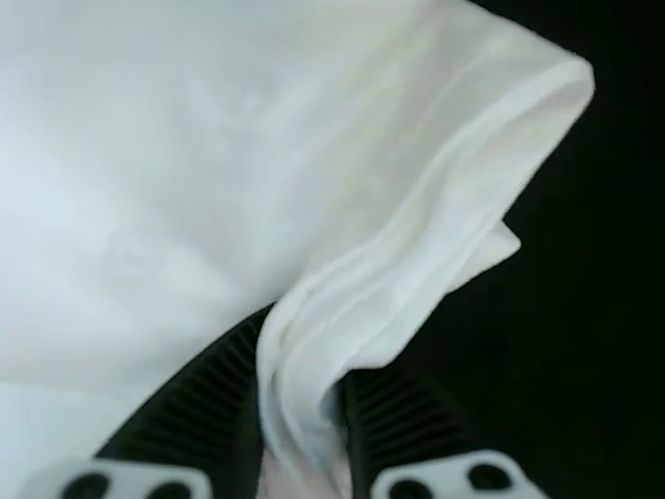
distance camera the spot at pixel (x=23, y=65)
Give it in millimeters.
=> 128
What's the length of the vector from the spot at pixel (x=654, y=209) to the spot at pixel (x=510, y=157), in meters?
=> 0.039
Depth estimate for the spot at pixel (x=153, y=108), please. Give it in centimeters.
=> 13.6
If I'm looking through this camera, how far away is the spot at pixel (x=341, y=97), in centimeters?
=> 14.0
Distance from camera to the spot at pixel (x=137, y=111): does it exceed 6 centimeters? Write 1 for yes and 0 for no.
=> 1
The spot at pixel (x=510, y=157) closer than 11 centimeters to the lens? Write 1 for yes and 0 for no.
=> 0
